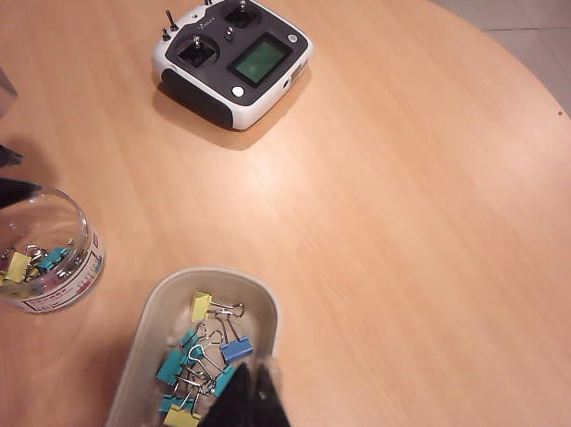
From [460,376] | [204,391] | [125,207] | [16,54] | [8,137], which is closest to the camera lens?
[204,391]

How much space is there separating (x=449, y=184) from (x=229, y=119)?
0.27 metres

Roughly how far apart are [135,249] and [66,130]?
0.18 metres

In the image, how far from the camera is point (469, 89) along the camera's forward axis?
58.0 cm

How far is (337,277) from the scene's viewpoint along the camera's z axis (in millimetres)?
431

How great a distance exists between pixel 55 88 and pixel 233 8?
24.5cm

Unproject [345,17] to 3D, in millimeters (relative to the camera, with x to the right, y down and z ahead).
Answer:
(91, -298, 637)

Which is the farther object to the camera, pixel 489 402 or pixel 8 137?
pixel 8 137

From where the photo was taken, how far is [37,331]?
38.5 cm

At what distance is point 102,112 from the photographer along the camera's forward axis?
1.688ft

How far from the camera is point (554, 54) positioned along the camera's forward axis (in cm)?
182.6

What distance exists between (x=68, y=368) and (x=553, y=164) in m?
0.58

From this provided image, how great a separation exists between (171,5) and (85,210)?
353 millimetres

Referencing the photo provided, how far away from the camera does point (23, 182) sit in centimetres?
35.2

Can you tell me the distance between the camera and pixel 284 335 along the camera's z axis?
0.40 m

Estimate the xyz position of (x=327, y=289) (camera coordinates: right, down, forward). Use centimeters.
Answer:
(4.2, 7.7, 42.4)

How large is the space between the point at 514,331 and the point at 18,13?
2.434 feet

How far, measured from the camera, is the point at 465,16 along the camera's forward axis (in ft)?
6.25

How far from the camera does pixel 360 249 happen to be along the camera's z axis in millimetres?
449

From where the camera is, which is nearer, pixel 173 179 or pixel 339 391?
pixel 339 391

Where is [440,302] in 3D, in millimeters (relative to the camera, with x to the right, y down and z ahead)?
(156, 90, 426)

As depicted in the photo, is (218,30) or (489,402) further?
(218,30)

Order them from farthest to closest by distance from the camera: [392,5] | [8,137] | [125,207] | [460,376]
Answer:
[392,5]
[8,137]
[125,207]
[460,376]
